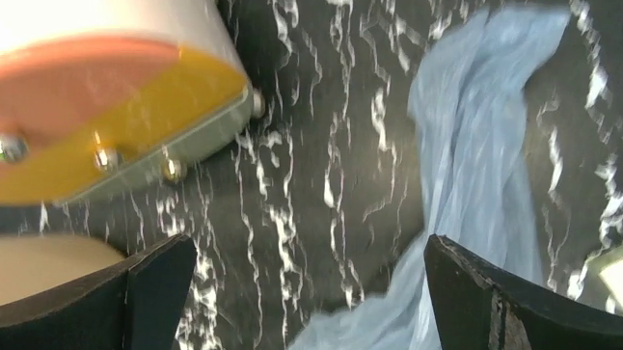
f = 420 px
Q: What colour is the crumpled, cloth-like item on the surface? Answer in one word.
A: Blue
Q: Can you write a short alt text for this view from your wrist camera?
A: A crumpled cloth-like item and a rounded object with small shiny knobs lie on a dark, streaked surface, with gripper fingers in front.
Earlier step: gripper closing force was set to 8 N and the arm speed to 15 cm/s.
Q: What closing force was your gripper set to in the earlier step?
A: 8 N
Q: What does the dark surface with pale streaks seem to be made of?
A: It looks like marble or a marble-patterned material.
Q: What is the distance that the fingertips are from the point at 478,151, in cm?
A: 18.9 cm
